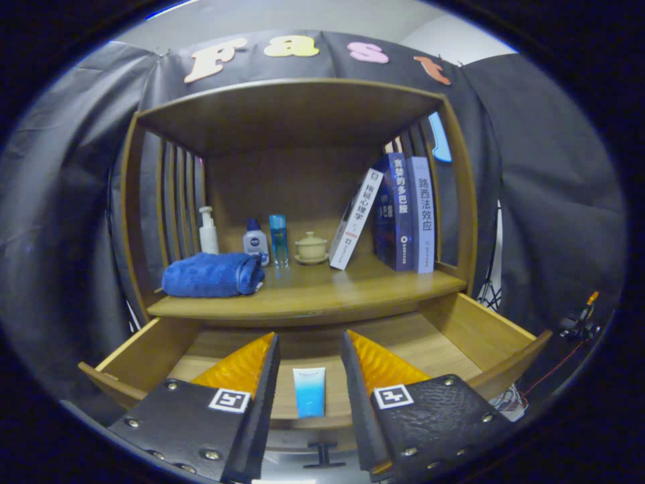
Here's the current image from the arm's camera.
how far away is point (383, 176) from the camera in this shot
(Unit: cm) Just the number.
44.4
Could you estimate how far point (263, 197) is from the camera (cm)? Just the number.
59.3
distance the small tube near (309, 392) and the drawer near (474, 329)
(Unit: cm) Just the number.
25.9
